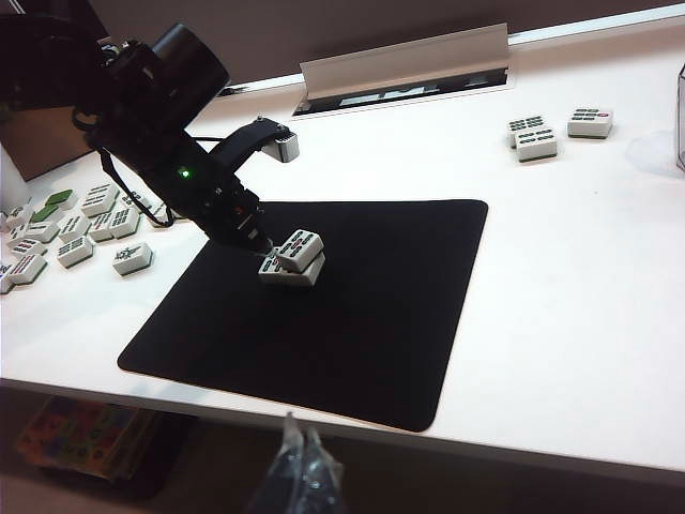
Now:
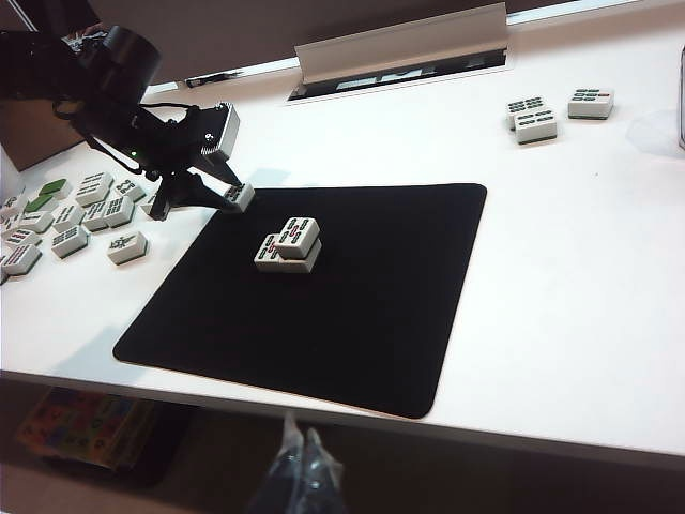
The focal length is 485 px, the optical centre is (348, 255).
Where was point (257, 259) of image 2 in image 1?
[261, 271]
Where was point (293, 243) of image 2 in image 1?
[292, 257]
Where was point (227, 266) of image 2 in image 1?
[231, 278]
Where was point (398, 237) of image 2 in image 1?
[401, 251]
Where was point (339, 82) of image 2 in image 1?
[343, 99]
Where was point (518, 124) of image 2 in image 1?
[519, 142]
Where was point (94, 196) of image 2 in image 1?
[100, 207]
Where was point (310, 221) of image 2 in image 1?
[314, 235]
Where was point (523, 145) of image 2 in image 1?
[524, 162]
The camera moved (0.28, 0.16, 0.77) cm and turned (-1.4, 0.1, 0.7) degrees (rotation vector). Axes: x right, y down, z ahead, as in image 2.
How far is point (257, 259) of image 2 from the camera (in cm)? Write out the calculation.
In image 1: (261, 271)
Lens distortion: small
Without the rotation = (261, 271) rotated by (1.4, -0.1, -0.7) degrees = (260, 260)
Disparity in x = 260 − 257 = 3 px, too small to triangulate
Depth ≈ 54.5 cm
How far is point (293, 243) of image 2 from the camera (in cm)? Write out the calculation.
In image 1: (292, 257)
Lens distortion: small
Without the rotation = (292, 257) rotated by (1.4, -0.1, -0.7) degrees = (291, 246)
Disparity in y = 246 − 243 = 3 px, too small to triangulate
Depth ≈ 50.8 cm
